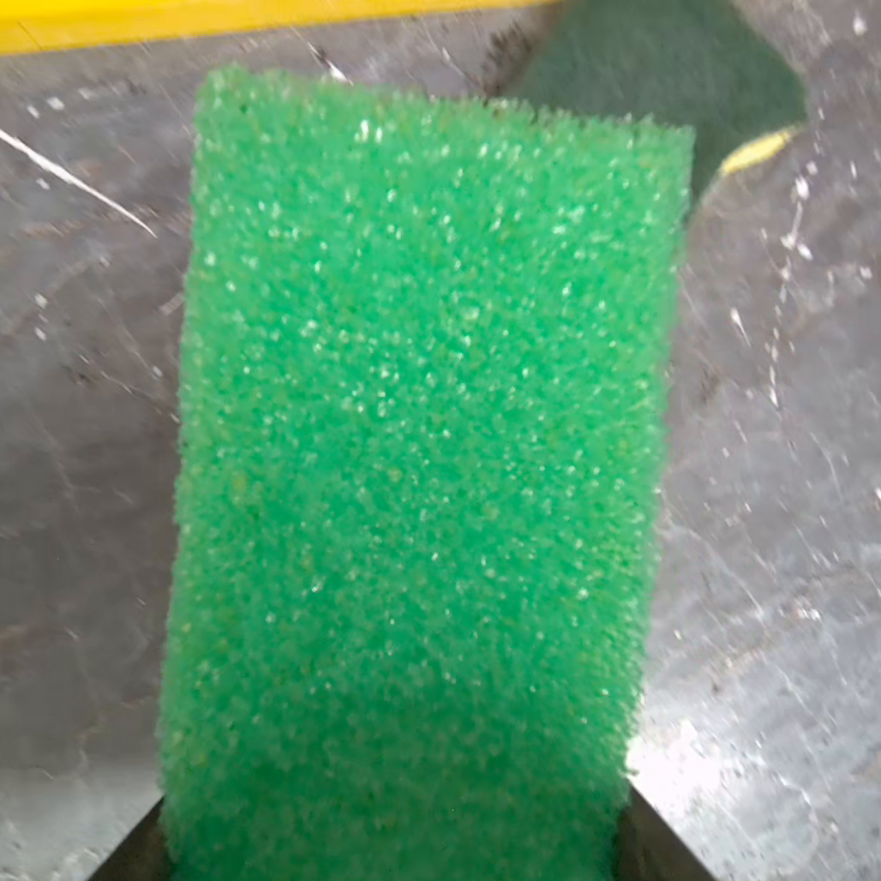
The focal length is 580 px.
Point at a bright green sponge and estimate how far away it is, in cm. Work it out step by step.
Location: (422, 500)
Endpoints: (178, 526), (656, 562)
Apparent size = √((656 − 178)² + (562 − 526)²) = 479 px
True size ≈ 6.4 cm
Distance from the camera = focal length × true size / apparent size = 580 × 6.4 / 479 = 7.7 cm
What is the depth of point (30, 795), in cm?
16.6
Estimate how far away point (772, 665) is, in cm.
17.7
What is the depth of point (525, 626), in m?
0.077
